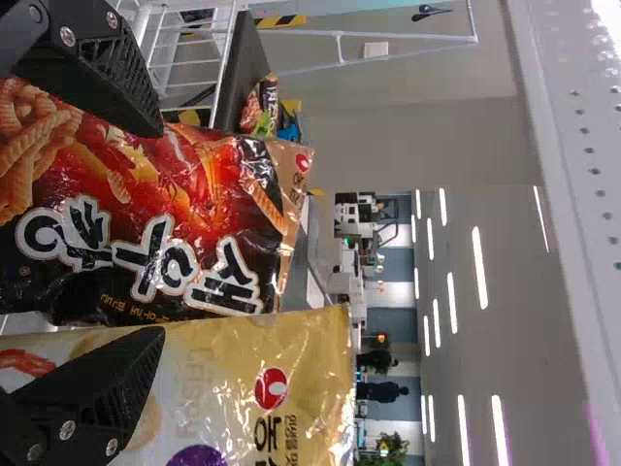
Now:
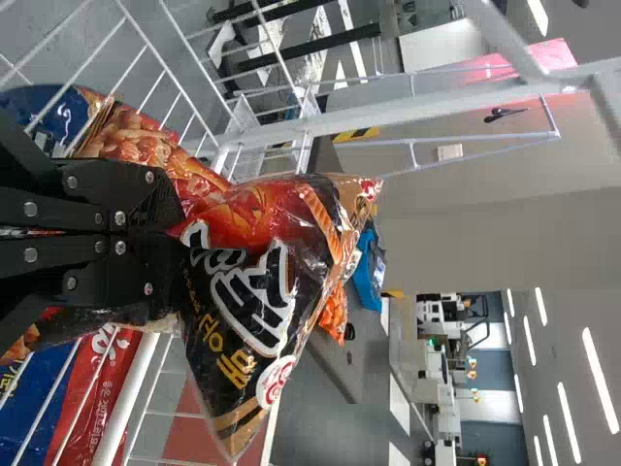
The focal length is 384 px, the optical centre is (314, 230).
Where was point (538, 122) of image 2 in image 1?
[460, 25]
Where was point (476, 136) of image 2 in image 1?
[402, 35]
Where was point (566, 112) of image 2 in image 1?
[486, 17]
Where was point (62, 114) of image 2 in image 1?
out of view
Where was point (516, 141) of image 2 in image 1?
[439, 43]
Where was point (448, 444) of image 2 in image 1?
[355, 326]
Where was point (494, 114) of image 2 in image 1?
[421, 12]
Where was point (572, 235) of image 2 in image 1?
[476, 140]
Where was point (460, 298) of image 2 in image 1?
[375, 201]
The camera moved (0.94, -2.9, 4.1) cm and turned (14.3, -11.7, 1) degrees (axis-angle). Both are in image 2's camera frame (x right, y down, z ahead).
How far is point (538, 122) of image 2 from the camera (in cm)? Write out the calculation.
In image 1: (460, 25)
Lens distortion: small
Corrected for the turn = (460, 25) rotated by (-14.3, 11.7, -1) degrees = (535, 119)
Disparity in x = 535 - 538 = -3 px, too small to triangulate
Depth by eye ≈ 165.4 cm
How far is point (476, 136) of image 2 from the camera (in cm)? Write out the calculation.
In image 1: (402, 35)
Lens distortion: small
Corrected for the turn = (402, 35) rotated by (-14.3, 11.7, -1) degrees = (475, 134)
Disparity in y = 134 - 136 = -2 px, too small to triangulate
Depth by eye ≈ 173.4 cm
